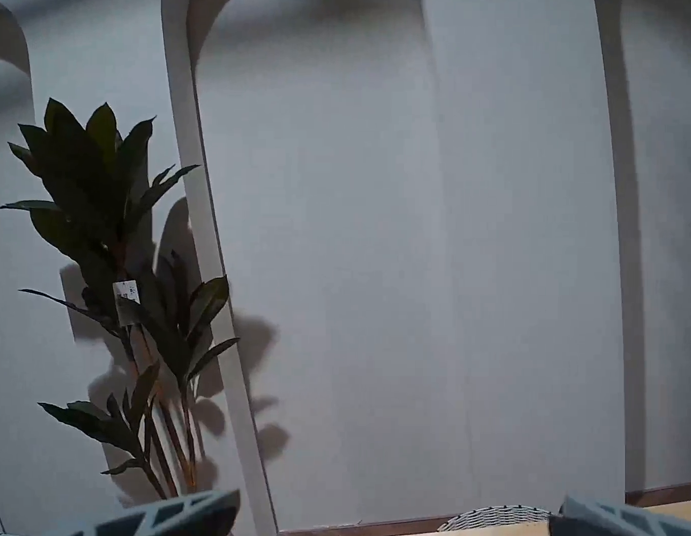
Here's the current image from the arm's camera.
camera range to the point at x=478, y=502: 152 centimetres.
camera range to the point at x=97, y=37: 161 centimetres.
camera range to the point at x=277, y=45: 174 centimetres.
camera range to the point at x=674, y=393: 159 centimetres.
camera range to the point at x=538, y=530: 39 centimetres.
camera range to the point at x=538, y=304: 147 centimetres.
